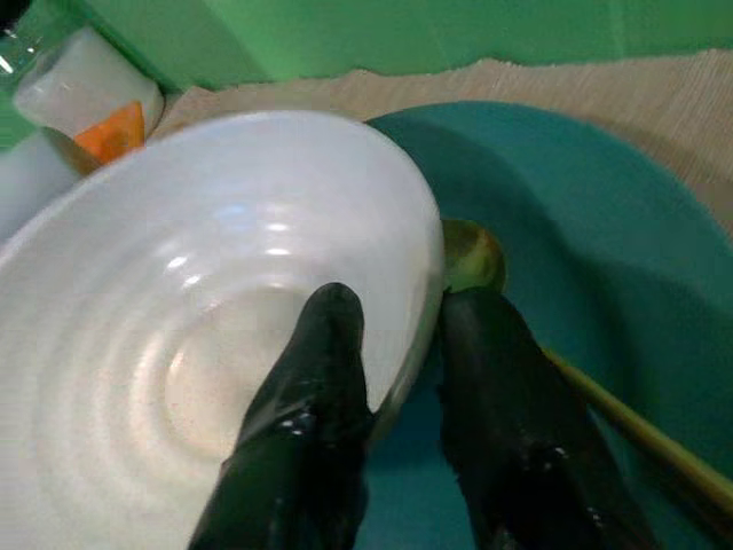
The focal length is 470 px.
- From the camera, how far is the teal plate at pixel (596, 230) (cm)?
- About 12.1 cm.
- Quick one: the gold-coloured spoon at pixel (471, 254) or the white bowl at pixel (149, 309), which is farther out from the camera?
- It would be the white bowl.
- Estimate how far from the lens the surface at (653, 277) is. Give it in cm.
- 10.6 cm.
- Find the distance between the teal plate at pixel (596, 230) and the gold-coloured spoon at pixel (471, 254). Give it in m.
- The distance is about 0.033 m.
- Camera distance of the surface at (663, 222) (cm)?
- It's about 11.1 cm away.
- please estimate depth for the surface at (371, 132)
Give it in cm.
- 12.8 cm or so.
